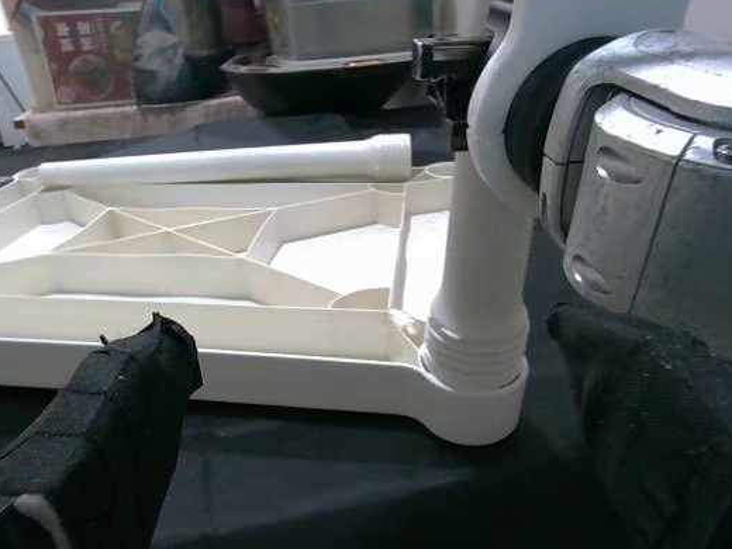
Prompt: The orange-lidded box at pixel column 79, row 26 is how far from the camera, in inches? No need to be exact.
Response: Maybe 42 inches.

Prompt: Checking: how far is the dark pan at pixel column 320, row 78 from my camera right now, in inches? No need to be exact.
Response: 34 inches.

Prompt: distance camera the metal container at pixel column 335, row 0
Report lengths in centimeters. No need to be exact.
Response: 85 centimeters.

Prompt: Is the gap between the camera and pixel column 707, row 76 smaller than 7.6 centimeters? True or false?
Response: false

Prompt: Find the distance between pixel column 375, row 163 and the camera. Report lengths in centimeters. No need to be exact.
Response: It's 53 centimeters away.

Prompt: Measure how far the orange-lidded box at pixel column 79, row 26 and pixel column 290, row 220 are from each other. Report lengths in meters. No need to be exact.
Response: approx 0.85 meters

